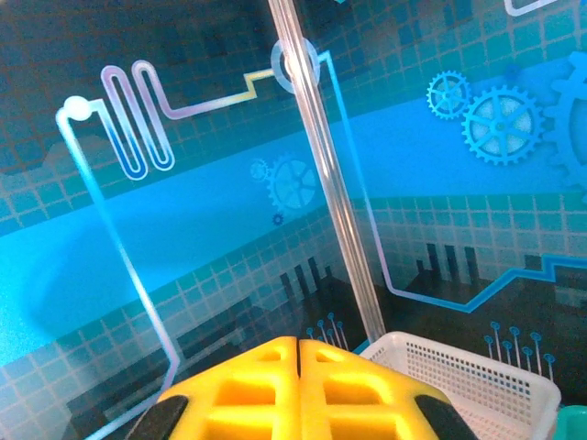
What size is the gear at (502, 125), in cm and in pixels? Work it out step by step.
Physical size ≈ 11.8 cm
Edges: (478, 157), (527, 94)
Apparent size = sqrt((527 - 478)^2 + (157 - 94)^2) = 80 px
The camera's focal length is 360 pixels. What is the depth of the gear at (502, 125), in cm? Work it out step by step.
Distance = focal length * physical size / apparent size = 360 * 11.8 / 80 = 53.1 cm
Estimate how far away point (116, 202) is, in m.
0.639
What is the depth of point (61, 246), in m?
0.595
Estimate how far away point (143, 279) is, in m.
0.671
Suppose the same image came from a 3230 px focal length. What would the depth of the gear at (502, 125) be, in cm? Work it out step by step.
Distance = focal length * physical size / apparent size = 3230 * 11.8 / 80 = 476.4 cm
